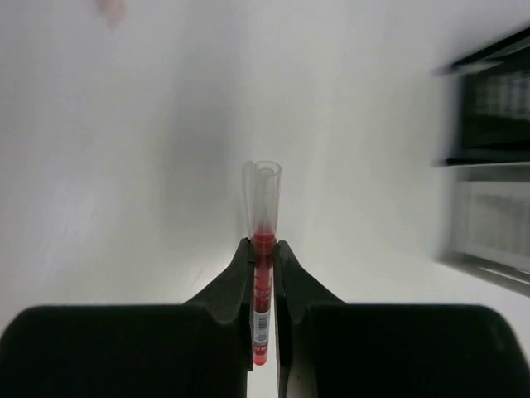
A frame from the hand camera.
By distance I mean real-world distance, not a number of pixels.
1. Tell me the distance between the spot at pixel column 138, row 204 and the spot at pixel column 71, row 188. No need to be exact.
6 centimeters.
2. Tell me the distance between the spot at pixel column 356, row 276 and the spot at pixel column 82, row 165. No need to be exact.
30 centimeters.
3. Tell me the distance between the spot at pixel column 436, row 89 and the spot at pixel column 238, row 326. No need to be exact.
39 centimeters.
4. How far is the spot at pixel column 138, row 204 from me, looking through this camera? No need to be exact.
32 centimeters.
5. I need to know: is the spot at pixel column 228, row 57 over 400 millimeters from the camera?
No.
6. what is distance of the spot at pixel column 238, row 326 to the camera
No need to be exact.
7 centimeters.
